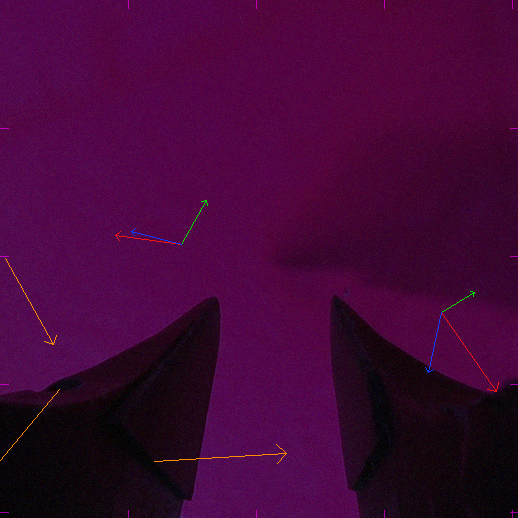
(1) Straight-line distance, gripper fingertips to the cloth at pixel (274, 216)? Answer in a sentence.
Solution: That's about 0.03 meters.
